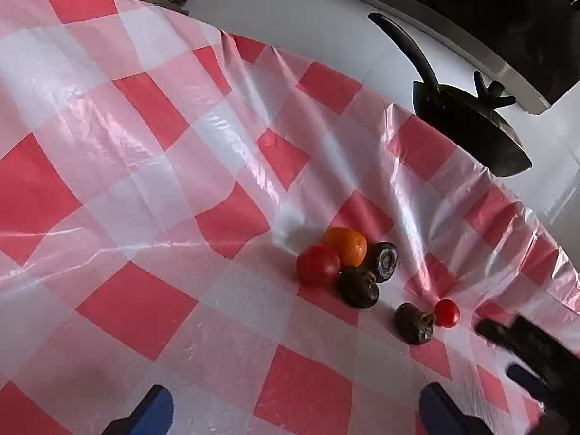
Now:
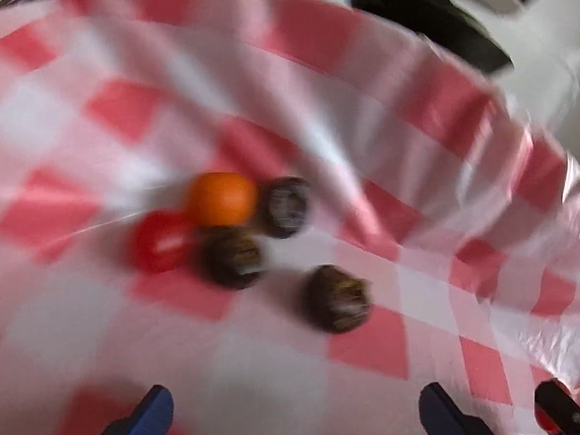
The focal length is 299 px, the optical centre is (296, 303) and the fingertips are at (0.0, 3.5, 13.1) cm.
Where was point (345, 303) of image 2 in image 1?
[424, 326]
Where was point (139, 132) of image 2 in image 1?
[289, 181]
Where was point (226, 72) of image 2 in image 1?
[361, 160]
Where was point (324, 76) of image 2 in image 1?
[423, 181]
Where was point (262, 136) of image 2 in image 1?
[372, 210]
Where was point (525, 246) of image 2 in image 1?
[524, 307]
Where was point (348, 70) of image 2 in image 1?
[437, 180]
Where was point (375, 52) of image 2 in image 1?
[456, 172]
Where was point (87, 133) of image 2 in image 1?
[259, 167]
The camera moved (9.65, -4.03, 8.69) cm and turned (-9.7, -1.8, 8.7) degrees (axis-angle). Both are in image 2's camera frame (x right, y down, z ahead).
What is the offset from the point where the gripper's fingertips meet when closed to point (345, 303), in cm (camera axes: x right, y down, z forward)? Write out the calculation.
Same point in image 1: (424, 326)
Lens distortion: too large to triangulate
Depth by eye: about 16.6 cm
Right of the camera = (x - centre x) * depth / focal length = (345 - 296) * 16.6 / 299 = 2.7 cm
Down from the camera = (y - centre y) * depth / focal length = (303 - 303) * 16.6 / 299 = 0.0 cm
From the fingertips = (right, down, depth) - fingertips = (2.7, 0.0, 16.6) - (0.0, 3.5, 13.1) = (2.7, -3.5, 3.5) cm
Between the fingers? no
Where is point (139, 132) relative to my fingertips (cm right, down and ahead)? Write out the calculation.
Same point in image 1: (289, 181)
Lens distortion: too large to triangulate
Depth by eye: about 17.5 cm
Right of the camera: about -11.8 cm
Down from the camera: about -12.8 cm
From the fingertips = (right, down, depth) - fingertips = (-11.8, -12.8, 17.5) - (0.0, 3.5, 13.1) = (-11.8, -16.3, 4.4) cm
Between the fingers? no
